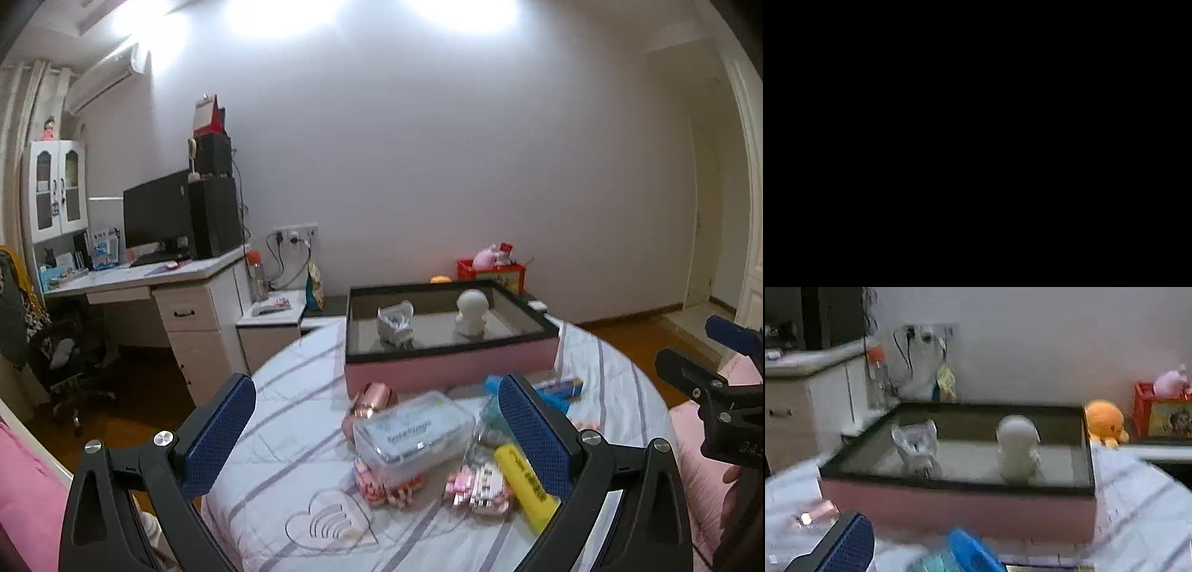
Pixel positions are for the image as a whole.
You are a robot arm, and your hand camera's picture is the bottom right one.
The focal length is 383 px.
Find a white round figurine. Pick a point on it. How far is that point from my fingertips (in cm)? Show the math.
Where the fingertips would meet: pixel (1033, 514), depth ~ 12.9 cm
White round figurine: pixel (1018, 449), depth ~ 43.9 cm
Ahead = object depth - fingertip depth = 43.9 - 12.9 = 31.0 cm
Right of the fingertips ~ -1.5 cm
Down from the fingertips ~ 1.0 cm
Total distance = sqrt(ahead**2 + right**2 + down**2) = sqrt(31.0**2 + (-1.5)**2 + 1.0**2) = 31.1 cm
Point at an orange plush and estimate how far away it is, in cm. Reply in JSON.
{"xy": [1103, 421], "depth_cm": 127.8}
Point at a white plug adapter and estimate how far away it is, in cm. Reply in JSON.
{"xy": [916, 445], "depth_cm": 46.1}
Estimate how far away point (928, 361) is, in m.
1.58
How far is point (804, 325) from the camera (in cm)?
124.0
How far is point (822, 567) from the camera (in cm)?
7.6
